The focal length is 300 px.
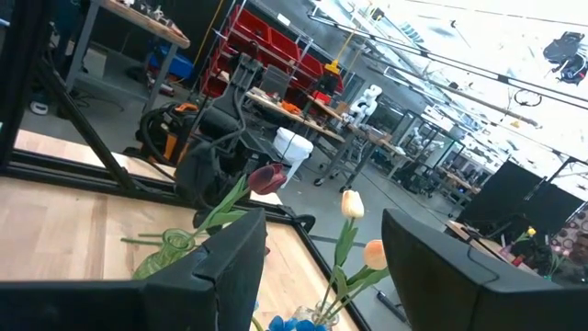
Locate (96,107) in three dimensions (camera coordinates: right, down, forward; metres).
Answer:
(-1.837, -0.550, 2.706)

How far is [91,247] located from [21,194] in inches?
6.50

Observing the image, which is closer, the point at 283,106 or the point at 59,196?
the point at 59,196

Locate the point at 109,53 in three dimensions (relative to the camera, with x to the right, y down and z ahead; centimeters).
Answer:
(-190.2, -115.7, 300.7)

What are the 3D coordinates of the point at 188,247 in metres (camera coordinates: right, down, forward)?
(-0.162, 0.123, 0.449)

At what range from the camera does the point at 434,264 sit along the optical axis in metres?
0.07

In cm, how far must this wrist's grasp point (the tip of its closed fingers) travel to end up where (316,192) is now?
387.9

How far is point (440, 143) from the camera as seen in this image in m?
5.69

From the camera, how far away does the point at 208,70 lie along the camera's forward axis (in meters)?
4.07

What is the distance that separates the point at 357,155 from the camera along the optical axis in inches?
186.17

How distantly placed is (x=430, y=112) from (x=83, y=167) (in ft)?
19.65

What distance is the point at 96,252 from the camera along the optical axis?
50.7 centimetres

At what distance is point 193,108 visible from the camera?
2286 mm

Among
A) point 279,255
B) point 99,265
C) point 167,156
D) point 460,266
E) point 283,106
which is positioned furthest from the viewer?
point 283,106

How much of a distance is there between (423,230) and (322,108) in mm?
4547

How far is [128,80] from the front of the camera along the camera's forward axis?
8.922 feet

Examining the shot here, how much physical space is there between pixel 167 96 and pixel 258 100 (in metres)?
1.23

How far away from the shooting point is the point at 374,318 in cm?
228.8

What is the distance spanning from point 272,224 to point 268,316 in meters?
0.34

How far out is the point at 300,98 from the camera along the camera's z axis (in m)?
4.53

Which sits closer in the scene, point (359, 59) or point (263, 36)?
point (263, 36)

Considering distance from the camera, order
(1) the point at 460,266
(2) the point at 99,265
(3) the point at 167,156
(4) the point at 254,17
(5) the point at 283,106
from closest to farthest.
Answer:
(1) the point at 460,266, (2) the point at 99,265, (3) the point at 167,156, (5) the point at 283,106, (4) the point at 254,17

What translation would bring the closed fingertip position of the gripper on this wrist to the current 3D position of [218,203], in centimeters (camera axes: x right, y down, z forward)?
(-16.1, 5.3, 46.7)

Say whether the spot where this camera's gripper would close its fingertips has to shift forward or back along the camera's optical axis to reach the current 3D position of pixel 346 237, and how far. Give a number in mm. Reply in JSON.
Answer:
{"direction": "forward", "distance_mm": 362}

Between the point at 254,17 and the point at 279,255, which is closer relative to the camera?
the point at 279,255

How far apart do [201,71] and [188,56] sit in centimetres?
32.1

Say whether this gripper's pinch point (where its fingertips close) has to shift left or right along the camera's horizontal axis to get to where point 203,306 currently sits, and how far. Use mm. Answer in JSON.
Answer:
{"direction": "left", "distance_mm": 27}
